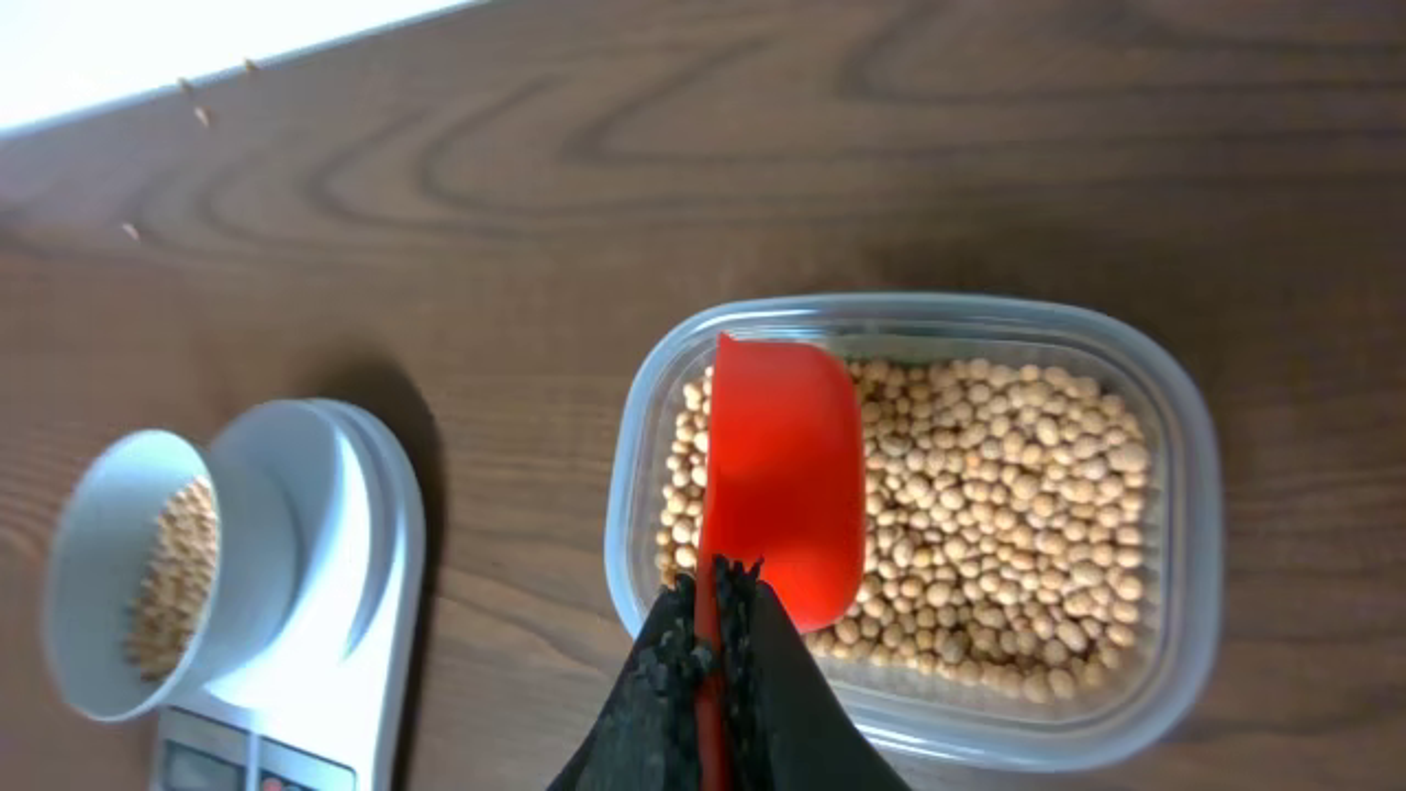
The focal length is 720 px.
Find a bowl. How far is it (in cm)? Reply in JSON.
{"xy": [154, 462], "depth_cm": 33.1}
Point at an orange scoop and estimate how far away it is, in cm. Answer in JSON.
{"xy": [783, 506], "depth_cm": 11.8}
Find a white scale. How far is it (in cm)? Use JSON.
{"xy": [291, 723], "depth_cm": 32.9}
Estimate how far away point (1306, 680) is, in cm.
20.5
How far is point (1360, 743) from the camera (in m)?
0.198
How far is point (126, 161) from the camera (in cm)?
53.7
